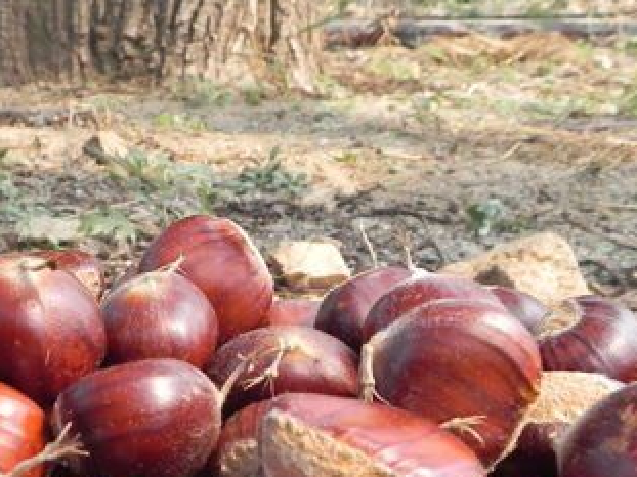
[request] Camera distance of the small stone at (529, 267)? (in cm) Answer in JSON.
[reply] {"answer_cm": 39.1}
